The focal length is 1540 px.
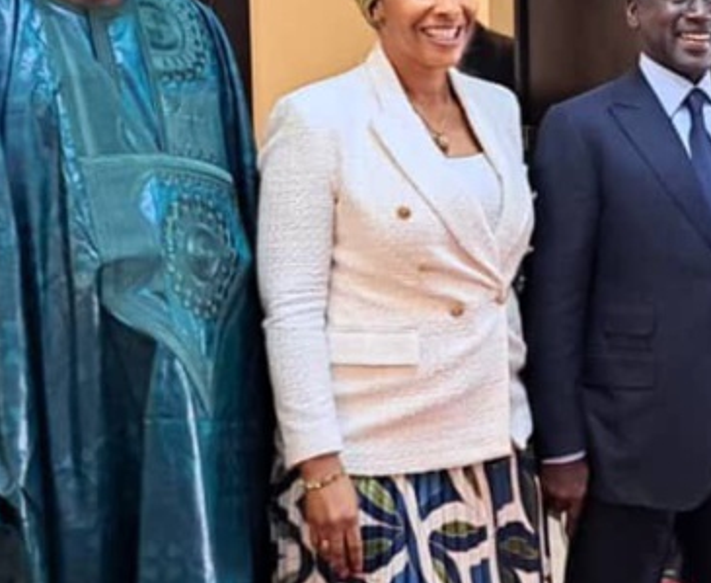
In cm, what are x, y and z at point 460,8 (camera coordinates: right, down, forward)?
(14, -37, 199)

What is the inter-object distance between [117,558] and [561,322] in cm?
69

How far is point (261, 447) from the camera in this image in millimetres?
2071

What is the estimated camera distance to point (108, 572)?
1953 millimetres

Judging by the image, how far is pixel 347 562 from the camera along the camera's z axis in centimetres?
198

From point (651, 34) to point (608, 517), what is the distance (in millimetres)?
713

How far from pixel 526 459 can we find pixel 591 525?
220 mm

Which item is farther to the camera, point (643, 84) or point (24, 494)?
point (643, 84)

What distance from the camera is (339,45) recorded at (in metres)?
6.77

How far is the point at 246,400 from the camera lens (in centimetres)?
203

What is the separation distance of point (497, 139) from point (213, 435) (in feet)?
1.82

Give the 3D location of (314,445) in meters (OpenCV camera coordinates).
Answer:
(-0.05, 0.19, 1.94)

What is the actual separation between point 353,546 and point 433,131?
0.56 m

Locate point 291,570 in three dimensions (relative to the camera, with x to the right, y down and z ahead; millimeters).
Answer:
(-84, 367, 2033)

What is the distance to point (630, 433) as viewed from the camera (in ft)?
7.20

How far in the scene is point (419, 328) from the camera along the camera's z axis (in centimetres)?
198

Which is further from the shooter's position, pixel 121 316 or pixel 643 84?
pixel 643 84

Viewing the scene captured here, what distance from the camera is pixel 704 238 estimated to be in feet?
7.11

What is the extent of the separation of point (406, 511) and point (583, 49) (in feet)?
7.69

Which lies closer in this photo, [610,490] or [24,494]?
[24,494]

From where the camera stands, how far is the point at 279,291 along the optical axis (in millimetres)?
1957
